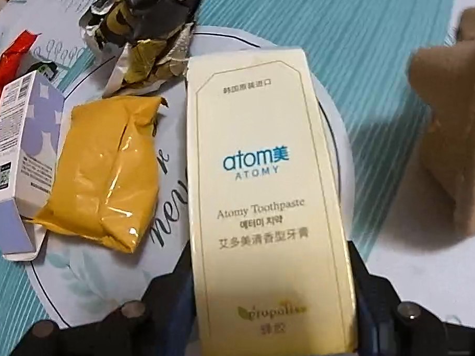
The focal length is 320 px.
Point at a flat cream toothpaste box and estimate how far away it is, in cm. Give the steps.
Position in the image: (264, 191)
Endpoints: (189, 210), (341, 200)
Apparent span = √((341 - 189)² + (210 - 200)²) = 152 px
True span ≈ 5.0 cm
Depth = focal length · true span / apparent span = 320 · 5.0 / 152 = 10.5 cm
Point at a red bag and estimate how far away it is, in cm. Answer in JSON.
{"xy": [0, 87], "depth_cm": 15.7}
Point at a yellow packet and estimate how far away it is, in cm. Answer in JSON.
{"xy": [107, 165], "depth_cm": 13.6}
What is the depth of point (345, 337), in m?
0.083
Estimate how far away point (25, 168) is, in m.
0.136
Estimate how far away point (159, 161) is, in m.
0.160
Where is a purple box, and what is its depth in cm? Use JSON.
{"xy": [21, 155], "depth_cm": 13.4}
